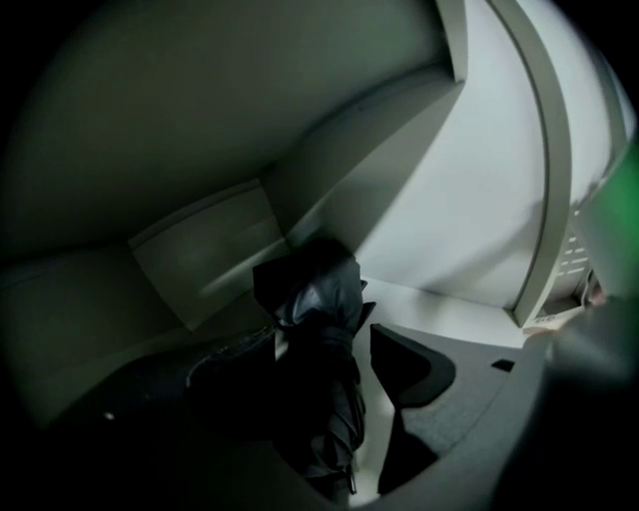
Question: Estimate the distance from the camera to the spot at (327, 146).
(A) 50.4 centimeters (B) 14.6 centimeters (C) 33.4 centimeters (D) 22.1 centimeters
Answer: (B) 14.6 centimeters

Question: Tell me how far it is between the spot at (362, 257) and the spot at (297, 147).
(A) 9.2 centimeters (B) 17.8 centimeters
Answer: (B) 17.8 centimeters

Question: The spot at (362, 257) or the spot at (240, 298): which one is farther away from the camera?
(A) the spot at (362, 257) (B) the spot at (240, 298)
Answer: (B) the spot at (240, 298)

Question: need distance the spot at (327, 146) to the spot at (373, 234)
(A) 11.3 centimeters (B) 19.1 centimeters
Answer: (A) 11.3 centimeters

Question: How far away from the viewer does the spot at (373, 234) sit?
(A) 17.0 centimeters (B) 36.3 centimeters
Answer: (A) 17.0 centimeters

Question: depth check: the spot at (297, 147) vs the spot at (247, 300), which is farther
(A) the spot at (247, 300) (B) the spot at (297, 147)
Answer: (A) the spot at (247, 300)

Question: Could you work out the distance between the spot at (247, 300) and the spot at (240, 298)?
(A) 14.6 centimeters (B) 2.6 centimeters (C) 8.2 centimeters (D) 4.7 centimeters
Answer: (B) 2.6 centimeters

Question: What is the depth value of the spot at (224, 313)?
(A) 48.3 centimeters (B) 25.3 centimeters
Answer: (B) 25.3 centimeters

